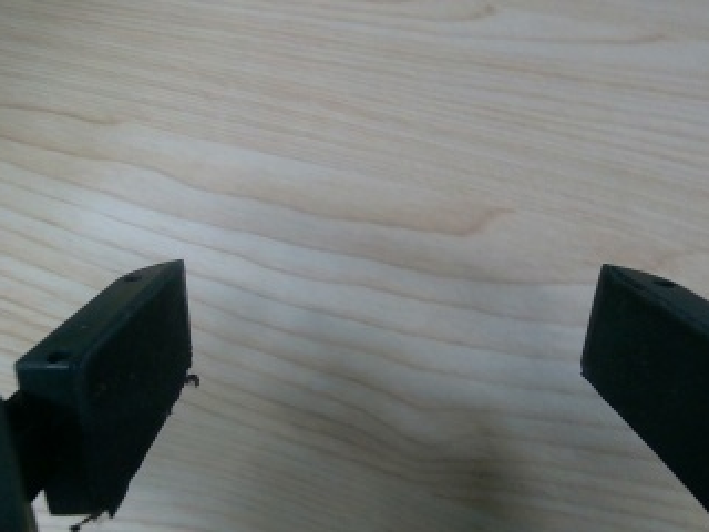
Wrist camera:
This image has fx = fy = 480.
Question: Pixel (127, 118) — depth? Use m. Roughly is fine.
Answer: 0.17 metres from the camera.

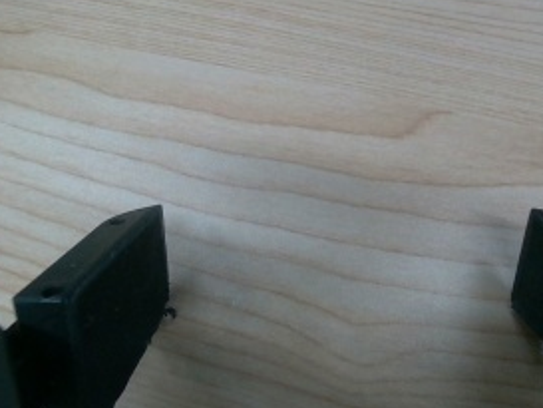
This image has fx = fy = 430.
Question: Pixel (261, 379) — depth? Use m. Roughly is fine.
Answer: 0.09 metres from the camera.

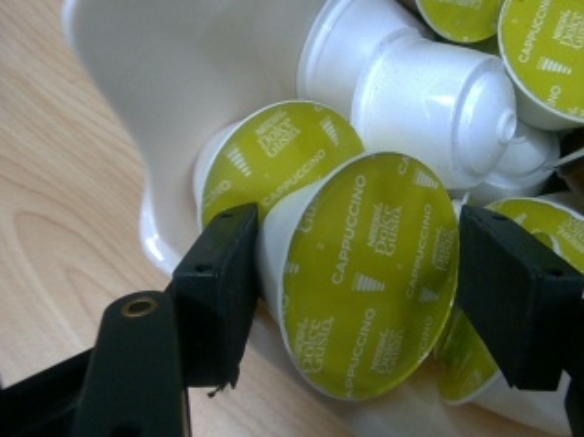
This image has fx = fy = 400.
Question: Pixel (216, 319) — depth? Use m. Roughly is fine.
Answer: 0.07 metres from the camera.

